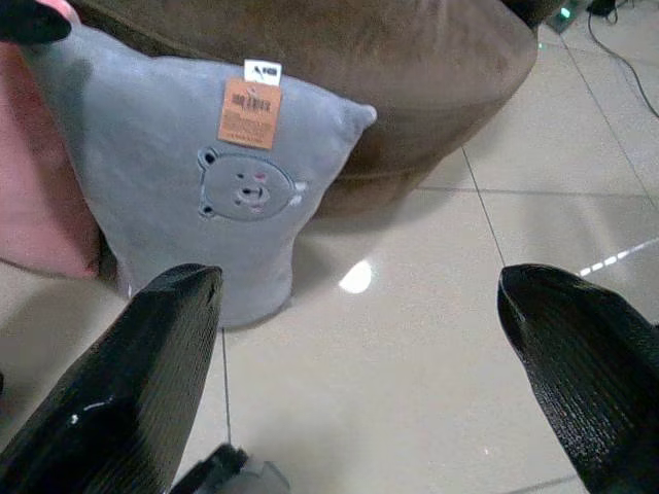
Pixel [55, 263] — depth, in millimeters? around 560 mm
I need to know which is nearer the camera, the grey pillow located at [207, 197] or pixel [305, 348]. the grey pillow located at [207, 197]
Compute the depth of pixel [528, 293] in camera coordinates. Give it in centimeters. around 8.7 cm
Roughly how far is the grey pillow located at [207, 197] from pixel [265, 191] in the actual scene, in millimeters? around 51 mm
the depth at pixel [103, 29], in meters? around 0.376 m
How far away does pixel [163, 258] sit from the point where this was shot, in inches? around 17.7 in
